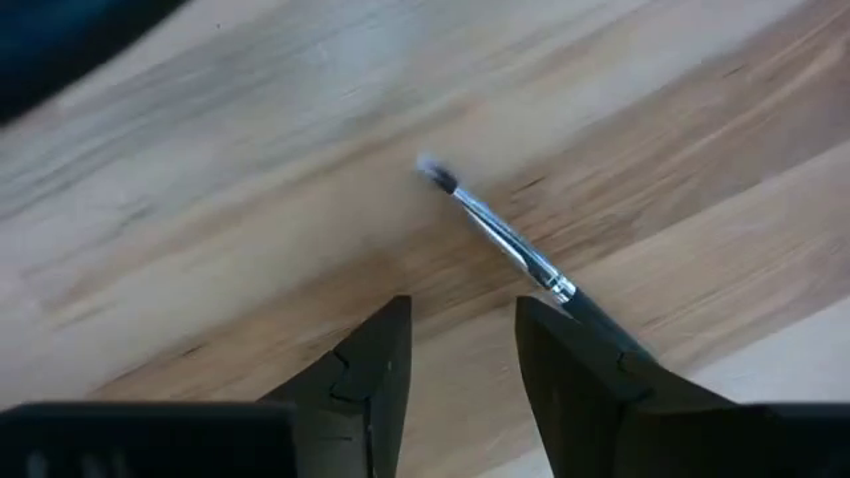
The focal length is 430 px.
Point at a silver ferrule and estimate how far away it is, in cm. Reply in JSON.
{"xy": [523, 254], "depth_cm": 11.5}
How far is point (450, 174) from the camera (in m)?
0.110
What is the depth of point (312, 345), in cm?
11.6
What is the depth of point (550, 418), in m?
0.085
